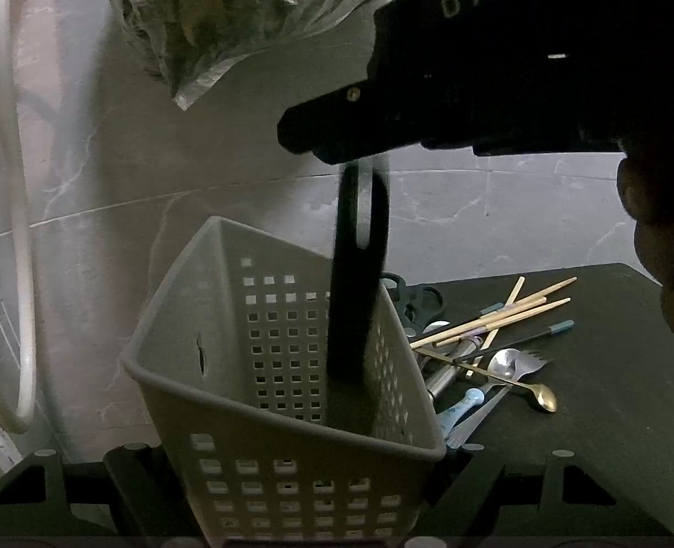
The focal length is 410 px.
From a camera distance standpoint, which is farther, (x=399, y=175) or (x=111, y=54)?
(x=399, y=175)

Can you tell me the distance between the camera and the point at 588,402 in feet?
1.001

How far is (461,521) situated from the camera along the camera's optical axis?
0.064m

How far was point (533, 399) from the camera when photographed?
1.022 ft

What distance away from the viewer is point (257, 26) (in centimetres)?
23.9

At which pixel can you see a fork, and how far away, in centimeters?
[528, 360], 33.6 centimeters

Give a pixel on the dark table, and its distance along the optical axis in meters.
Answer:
[604,445], 0.258 meters

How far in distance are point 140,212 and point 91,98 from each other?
13.3 cm

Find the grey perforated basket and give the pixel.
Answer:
(211, 301)

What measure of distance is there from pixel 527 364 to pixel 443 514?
304 mm

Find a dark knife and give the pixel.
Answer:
(355,291)

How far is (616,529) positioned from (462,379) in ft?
0.961

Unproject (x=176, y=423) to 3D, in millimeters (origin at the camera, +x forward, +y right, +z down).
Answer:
(92, -39, 36)

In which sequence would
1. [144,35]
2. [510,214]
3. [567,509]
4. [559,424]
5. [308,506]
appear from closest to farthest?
[567,509]
[308,506]
[144,35]
[559,424]
[510,214]

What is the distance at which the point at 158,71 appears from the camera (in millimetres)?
282

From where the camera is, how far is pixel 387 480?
0.320 ft

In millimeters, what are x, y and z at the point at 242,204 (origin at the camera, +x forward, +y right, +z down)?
(418, -96, -73)

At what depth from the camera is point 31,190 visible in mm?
343

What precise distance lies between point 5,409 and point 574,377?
49.2cm

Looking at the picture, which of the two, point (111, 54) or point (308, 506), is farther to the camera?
point (111, 54)

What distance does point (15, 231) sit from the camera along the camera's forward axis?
0.315 meters

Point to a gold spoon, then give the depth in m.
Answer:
(544, 400), 0.303 m
